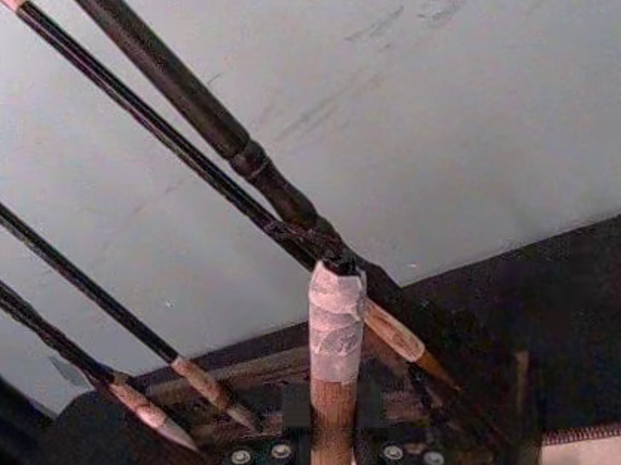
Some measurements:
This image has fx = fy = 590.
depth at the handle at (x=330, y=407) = 14.8 centimetres
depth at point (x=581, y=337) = 31.6 centimetres
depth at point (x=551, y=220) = 38.9 centimetres
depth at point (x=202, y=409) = 38.7 centimetres
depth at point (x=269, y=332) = 60.5 centimetres
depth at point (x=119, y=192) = 52.9 centimetres
